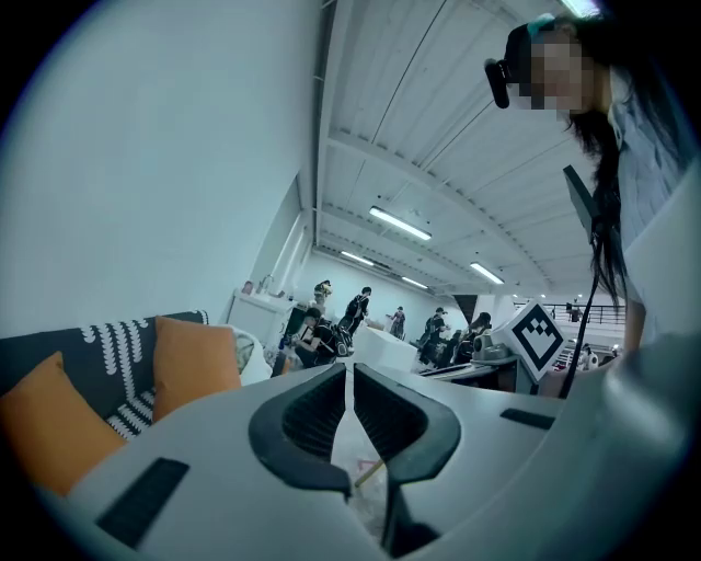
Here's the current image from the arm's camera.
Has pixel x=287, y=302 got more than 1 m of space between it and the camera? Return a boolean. True
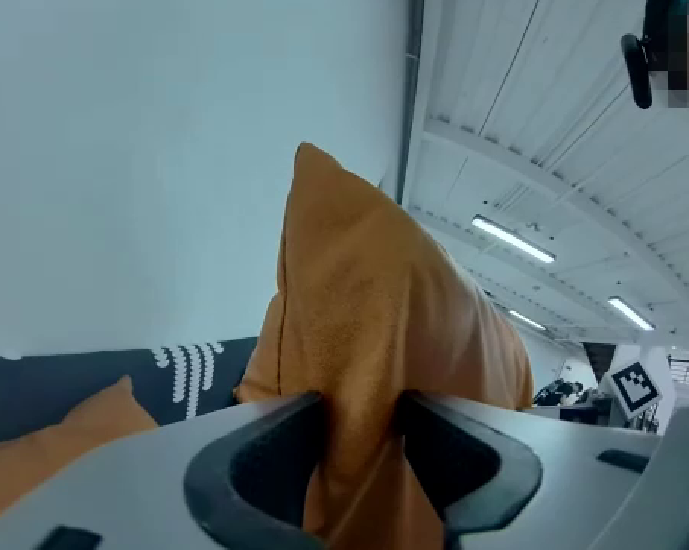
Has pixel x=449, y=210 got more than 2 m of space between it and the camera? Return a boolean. True
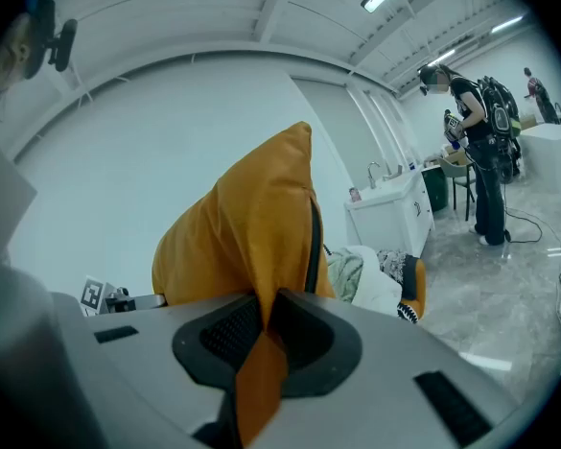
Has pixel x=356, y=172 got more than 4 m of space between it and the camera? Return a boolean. False
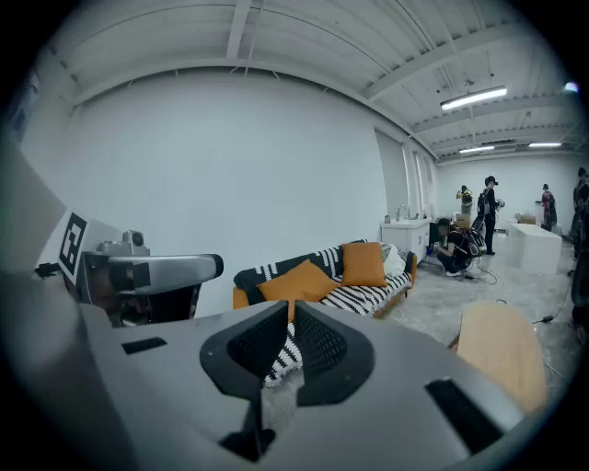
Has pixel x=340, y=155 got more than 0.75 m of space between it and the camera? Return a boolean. True
